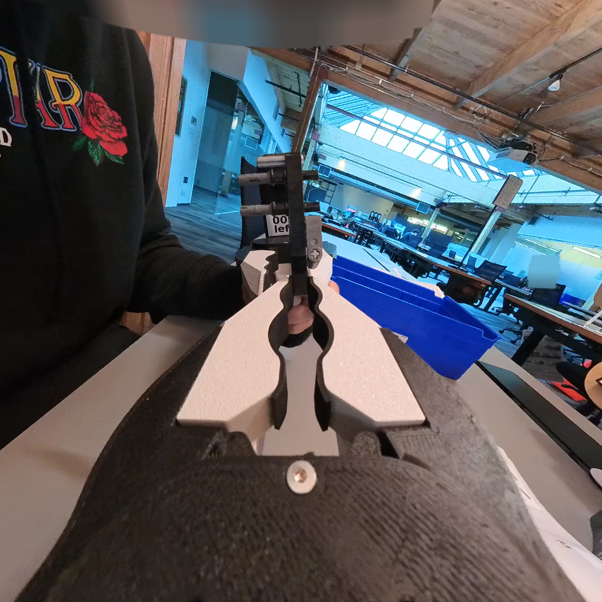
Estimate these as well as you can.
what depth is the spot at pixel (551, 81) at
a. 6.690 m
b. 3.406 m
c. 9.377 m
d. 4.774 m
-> b. 3.406 m
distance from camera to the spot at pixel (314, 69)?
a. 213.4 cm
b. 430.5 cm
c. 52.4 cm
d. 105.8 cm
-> b. 430.5 cm
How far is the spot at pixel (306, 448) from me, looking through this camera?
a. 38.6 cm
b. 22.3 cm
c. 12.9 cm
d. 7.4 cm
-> b. 22.3 cm
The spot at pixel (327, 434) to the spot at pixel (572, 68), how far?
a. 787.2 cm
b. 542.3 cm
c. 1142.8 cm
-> b. 542.3 cm
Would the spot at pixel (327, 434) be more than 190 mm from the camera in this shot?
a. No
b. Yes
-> b. Yes
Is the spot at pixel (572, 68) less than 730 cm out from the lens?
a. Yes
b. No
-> a. Yes
